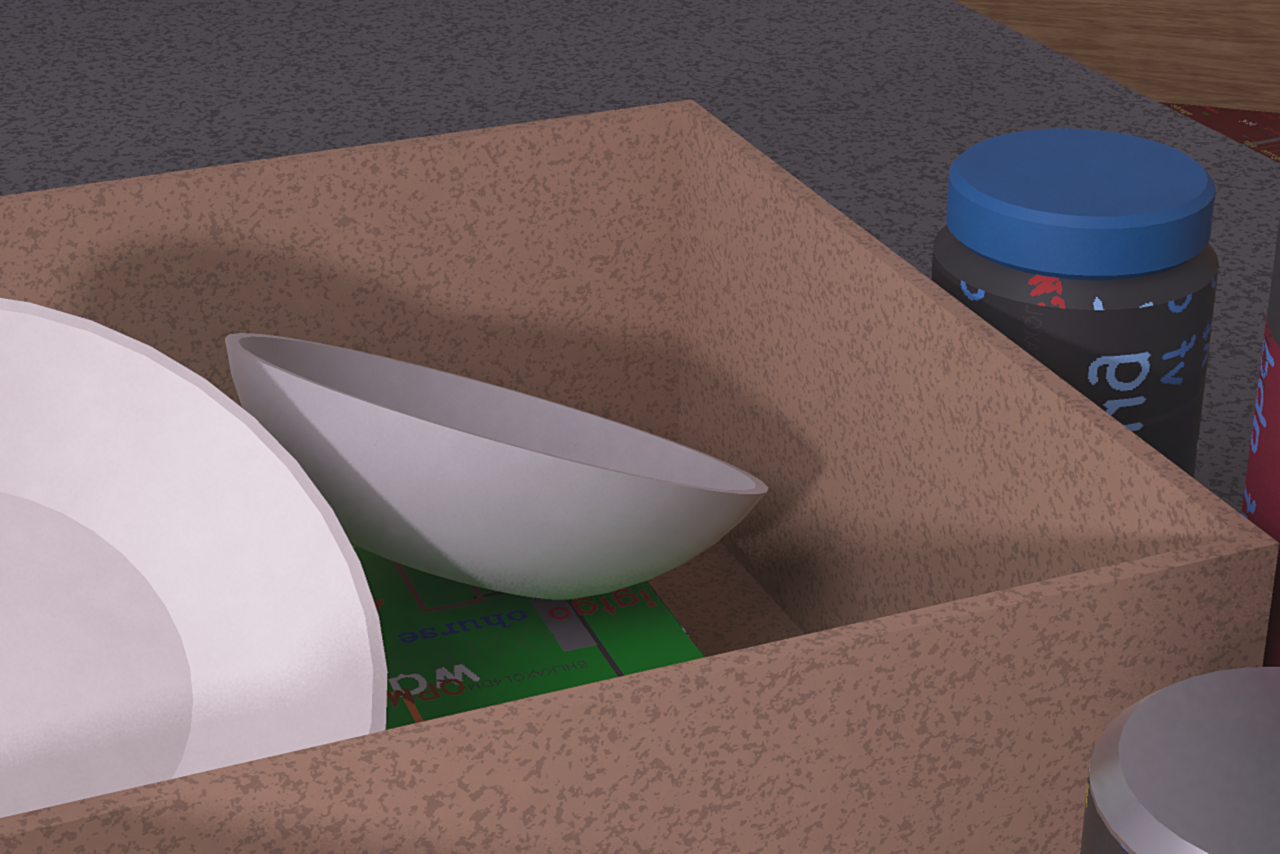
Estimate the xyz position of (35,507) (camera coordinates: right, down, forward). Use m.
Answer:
(-0.120, 0.016, 0.483)

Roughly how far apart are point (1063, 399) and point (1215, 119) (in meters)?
3.308

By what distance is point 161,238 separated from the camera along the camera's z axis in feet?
1.973

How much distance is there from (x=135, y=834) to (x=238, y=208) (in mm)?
268

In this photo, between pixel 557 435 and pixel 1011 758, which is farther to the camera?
pixel 557 435

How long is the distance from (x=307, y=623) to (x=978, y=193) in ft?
0.581

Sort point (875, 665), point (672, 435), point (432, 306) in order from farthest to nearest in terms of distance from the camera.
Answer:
point (672, 435), point (432, 306), point (875, 665)

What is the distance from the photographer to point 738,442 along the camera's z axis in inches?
25.50

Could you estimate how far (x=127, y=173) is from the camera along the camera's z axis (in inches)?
36.77

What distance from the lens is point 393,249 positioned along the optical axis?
0.628m

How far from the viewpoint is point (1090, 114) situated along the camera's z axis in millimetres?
994

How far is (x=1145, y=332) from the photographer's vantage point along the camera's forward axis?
535 mm

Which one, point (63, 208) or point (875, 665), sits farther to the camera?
point (63, 208)

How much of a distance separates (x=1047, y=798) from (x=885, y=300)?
0.489 ft

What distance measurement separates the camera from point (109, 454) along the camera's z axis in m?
0.489

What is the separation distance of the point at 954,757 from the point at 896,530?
14.6 cm

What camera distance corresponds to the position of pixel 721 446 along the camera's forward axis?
659 mm

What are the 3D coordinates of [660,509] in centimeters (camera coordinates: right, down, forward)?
(0.4, 1.8, 51.8)

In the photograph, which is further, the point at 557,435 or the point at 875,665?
the point at 557,435

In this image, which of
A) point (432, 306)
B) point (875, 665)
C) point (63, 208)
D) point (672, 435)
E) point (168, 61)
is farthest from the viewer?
point (168, 61)

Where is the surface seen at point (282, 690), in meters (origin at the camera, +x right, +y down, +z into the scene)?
(-0.070, 0.051, 0.474)

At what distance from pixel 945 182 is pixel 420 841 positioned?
22.87 inches

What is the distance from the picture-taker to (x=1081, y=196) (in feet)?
1.758
